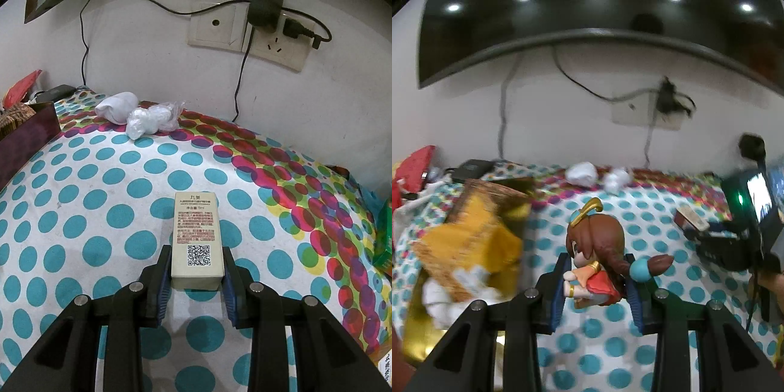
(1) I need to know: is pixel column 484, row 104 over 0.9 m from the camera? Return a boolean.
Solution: false
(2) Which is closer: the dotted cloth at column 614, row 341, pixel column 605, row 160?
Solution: the dotted cloth at column 614, row 341
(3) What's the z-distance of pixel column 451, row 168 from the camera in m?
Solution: 0.456 m
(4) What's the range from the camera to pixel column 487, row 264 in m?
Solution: 0.182 m
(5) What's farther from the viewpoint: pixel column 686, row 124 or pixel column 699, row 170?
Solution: pixel column 699, row 170
